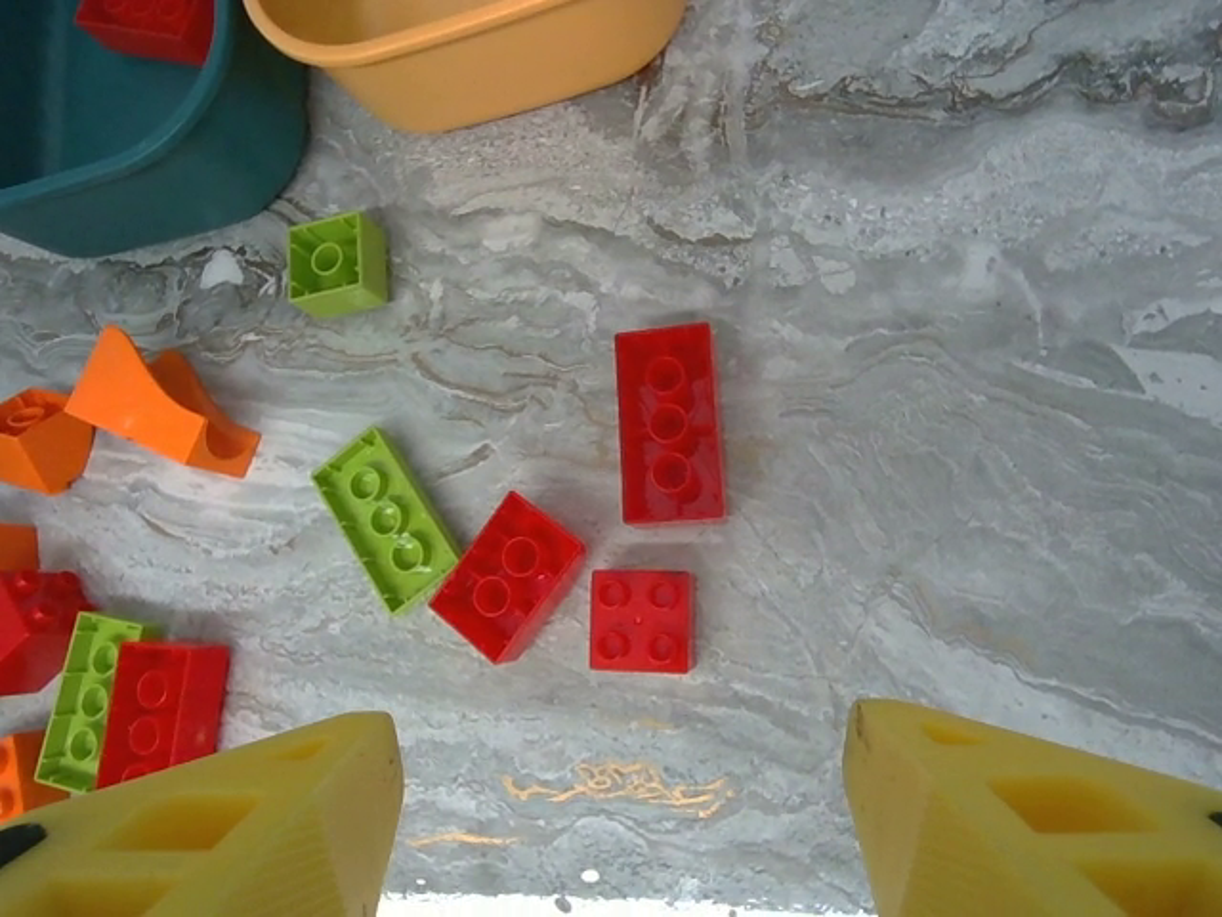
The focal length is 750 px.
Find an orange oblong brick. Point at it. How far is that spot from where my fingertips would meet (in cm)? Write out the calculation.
Where the fingertips would meet: at (622, 742), depth ≈ 9.3 cm
Orange oblong brick: at (155, 402), depth ≈ 27.6 cm
Ahead = object depth − fingertip depth = 27.6 − 9.3 = 18.3 cm
Right of the fingertips ≈ -17.2 cm
Down from the fingertips ≈ -5.7 cm
Straight-line distance = √(ahead² + right² + down²) = √(18.3² + (-17.2)² + (-5.7)²) = 25.8 cm
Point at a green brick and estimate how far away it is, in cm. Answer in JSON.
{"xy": [396, 533], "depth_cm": 26.6}
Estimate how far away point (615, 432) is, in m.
0.27
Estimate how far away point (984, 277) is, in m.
0.25
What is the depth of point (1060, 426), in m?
0.23
